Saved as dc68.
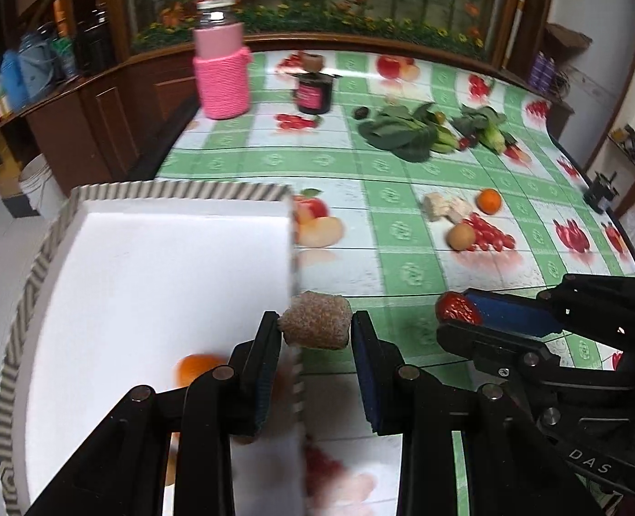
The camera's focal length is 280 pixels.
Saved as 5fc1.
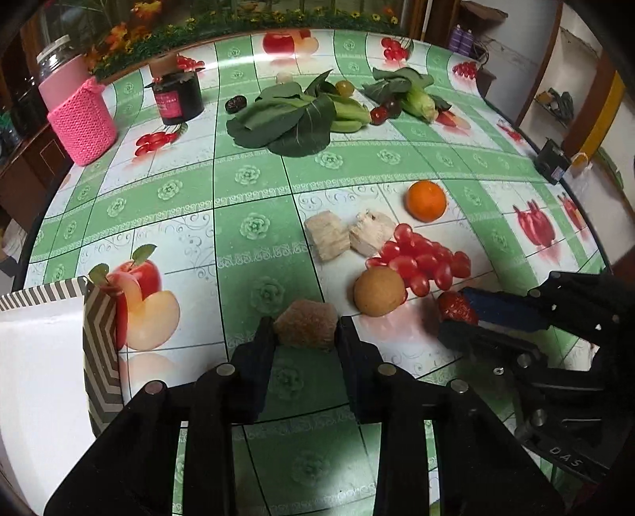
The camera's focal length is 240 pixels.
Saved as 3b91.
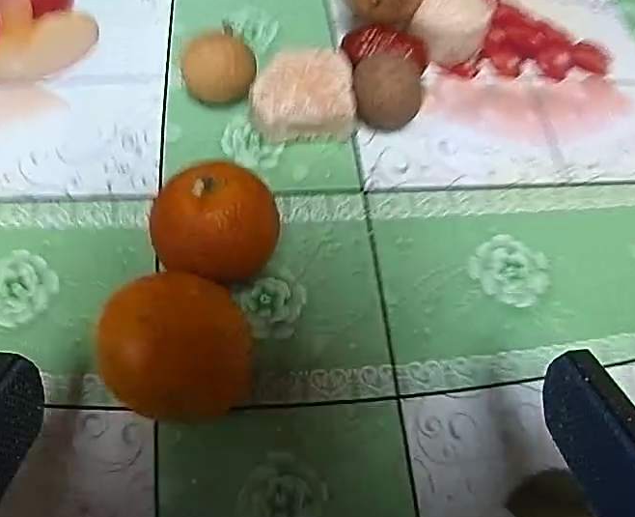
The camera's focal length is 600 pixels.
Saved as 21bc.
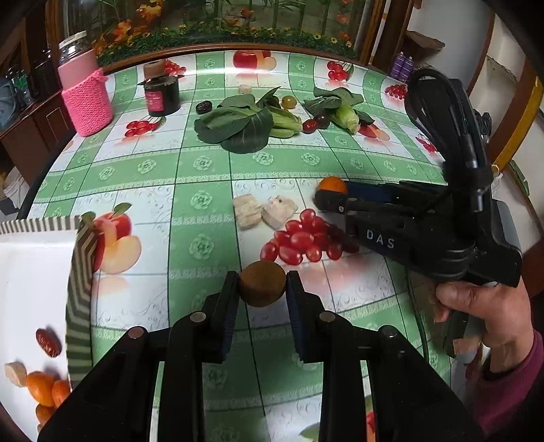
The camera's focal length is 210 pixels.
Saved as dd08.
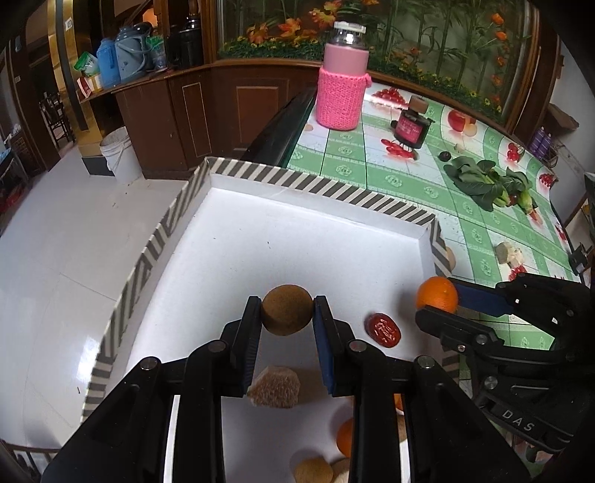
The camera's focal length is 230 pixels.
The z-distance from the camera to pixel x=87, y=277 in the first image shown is 19 cm.
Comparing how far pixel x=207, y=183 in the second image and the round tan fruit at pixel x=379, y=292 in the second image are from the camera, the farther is pixel x=207, y=183 in the second image.
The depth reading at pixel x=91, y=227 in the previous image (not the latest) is 16 cm.
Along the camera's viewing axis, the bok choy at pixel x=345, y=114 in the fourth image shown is 28 cm out.
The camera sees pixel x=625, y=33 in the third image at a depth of 22 cm.
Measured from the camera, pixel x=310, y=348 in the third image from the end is 15 cm away.
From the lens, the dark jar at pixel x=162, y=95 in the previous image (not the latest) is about 25 cm away.
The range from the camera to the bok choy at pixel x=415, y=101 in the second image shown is 23 cm.
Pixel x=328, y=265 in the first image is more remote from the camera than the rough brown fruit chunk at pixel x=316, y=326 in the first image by 12 cm.
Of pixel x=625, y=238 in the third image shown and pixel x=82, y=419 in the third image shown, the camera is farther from pixel x=625, y=238 in the third image shown.
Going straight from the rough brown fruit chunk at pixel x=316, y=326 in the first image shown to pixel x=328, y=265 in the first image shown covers 13 cm.
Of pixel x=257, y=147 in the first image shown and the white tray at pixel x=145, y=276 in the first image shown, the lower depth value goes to the white tray at pixel x=145, y=276 in the first image shown.
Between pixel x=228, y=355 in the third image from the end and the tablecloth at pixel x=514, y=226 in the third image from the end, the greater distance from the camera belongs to the tablecloth at pixel x=514, y=226 in the third image from the end.
